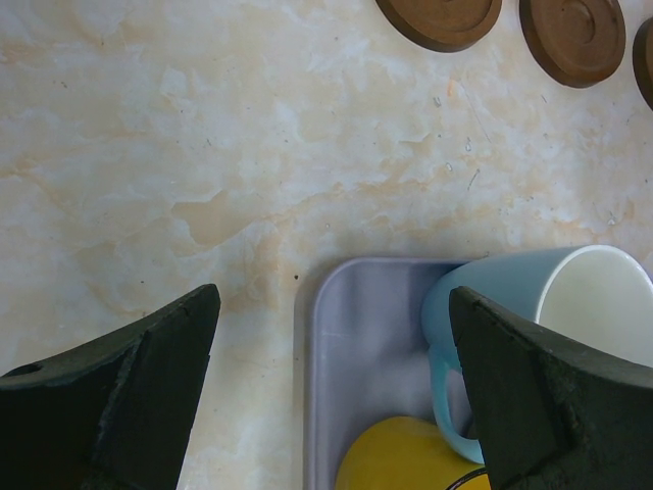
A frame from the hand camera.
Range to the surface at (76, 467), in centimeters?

I'd say 7.1 cm.

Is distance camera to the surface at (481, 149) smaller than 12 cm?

No

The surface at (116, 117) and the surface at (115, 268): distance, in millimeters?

Roughly 80 mm.

